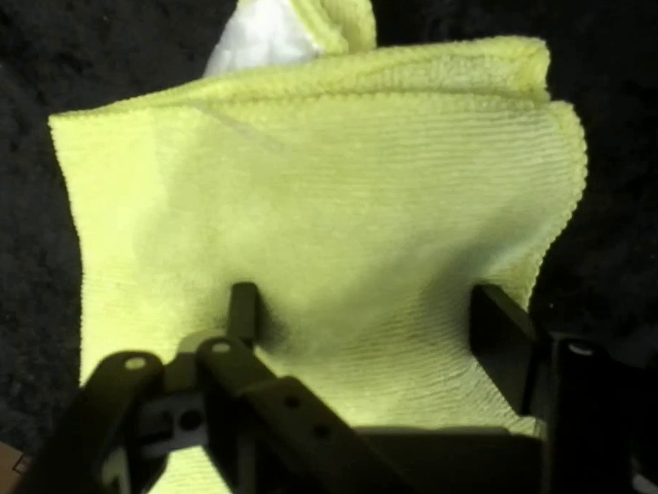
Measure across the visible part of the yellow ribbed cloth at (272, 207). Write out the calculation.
Physical span ≈ 14.0 cm
Edge pixels: (66, 179), (548, 246)
Span in pixels = sqrt((548 - 66)^2 + (246 - 179)^2) = 487 px
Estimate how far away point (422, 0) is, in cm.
14.2
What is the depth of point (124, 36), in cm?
15.7
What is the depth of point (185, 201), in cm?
14.7
